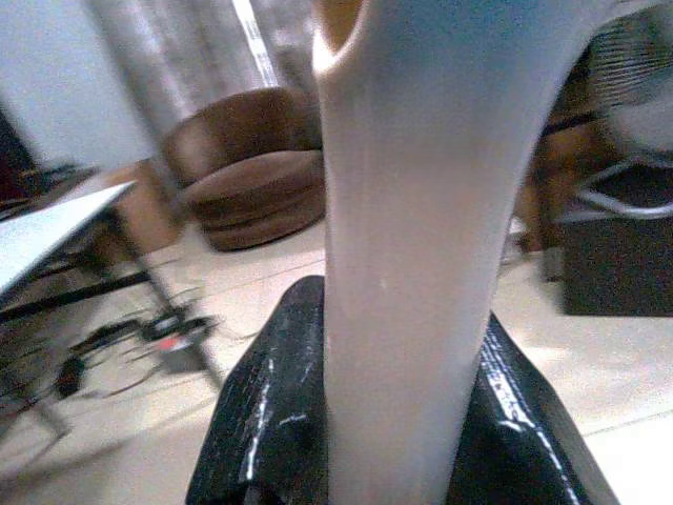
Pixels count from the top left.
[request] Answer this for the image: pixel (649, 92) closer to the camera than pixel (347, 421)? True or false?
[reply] false
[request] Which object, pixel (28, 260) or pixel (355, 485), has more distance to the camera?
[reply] pixel (28, 260)
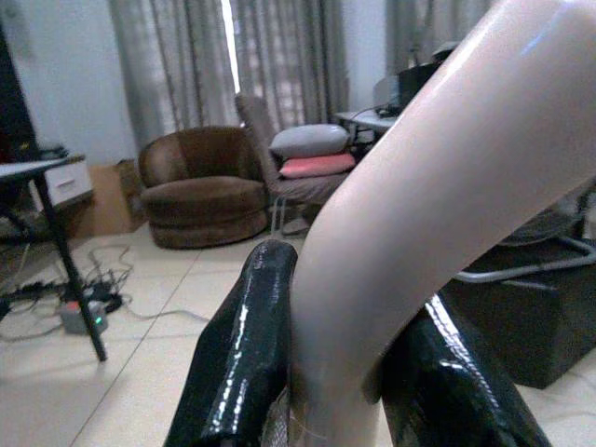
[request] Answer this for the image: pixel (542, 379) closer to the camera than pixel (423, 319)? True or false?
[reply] false
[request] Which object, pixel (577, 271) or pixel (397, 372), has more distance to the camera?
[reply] pixel (577, 271)
